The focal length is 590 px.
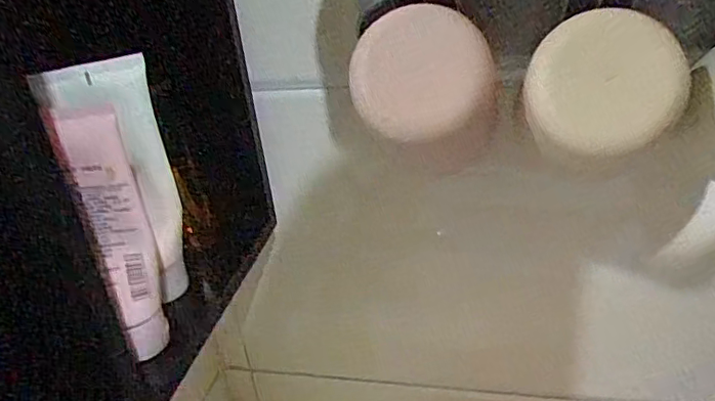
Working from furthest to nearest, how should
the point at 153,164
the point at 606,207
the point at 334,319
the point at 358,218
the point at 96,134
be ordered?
the point at 334,319
the point at 358,218
the point at 606,207
the point at 153,164
the point at 96,134

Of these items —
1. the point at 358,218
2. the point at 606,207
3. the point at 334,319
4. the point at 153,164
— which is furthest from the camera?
the point at 334,319

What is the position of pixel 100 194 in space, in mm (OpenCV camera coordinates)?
(-127, -3, 293)

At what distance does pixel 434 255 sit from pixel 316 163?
12.1 cm

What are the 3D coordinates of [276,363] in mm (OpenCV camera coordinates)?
(-81, 163, 590)

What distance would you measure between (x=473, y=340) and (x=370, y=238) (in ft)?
0.431

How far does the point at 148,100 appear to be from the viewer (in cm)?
33.3

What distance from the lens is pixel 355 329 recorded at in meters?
0.547

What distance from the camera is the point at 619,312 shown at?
1.564ft

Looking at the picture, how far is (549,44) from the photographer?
262mm

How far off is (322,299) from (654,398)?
0.298 metres

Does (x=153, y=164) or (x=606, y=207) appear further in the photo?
(x=606, y=207)

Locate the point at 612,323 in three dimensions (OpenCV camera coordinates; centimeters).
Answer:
(20.7, 10.1, 48.4)

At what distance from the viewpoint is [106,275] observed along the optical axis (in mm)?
311

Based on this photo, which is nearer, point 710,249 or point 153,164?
point 153,164

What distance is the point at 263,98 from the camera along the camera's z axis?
447 mm

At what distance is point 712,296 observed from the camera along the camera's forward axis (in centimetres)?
45.3

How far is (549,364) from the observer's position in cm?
51.7

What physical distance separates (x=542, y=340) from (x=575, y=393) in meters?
0.066

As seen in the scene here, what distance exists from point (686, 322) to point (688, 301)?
0.021 m

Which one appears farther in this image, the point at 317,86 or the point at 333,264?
the point at 333,264

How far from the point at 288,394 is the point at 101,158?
392mm

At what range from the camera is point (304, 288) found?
0.532 meters
